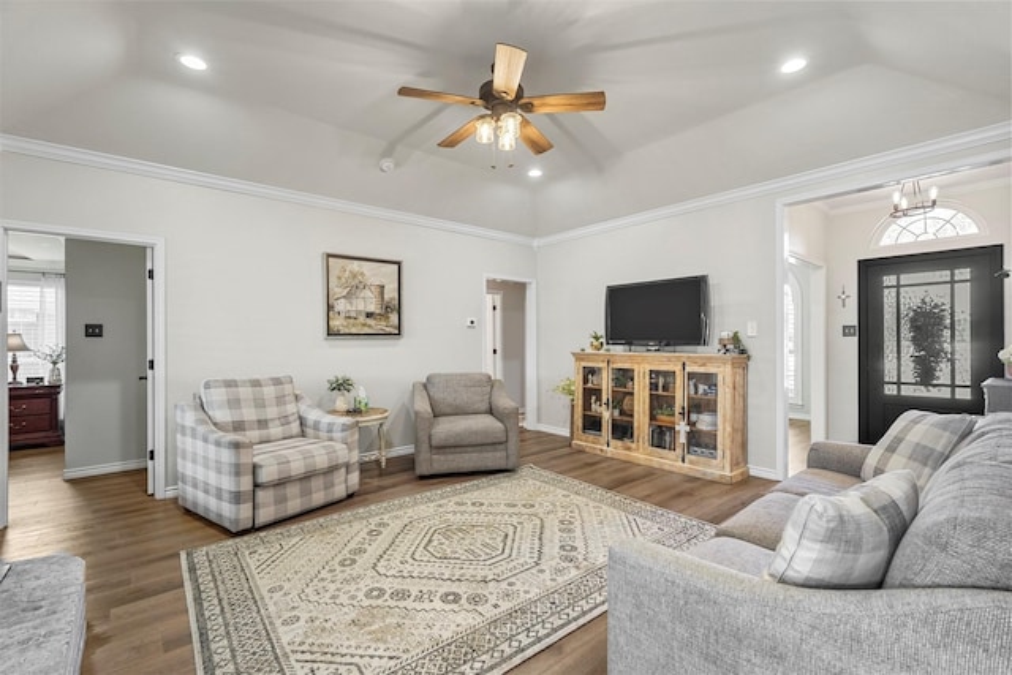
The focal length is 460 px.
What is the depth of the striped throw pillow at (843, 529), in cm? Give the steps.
Edges: (769, 575), (912, 474)
Physical span ~ 40.6 cm
Span in pixels = sqrt((912 - 769)**2 + (575 - 474)**2) = 175 px
Depth = focal length * physical span / span in pixels = 460 * 40.6 / 175 = 106.7 cm
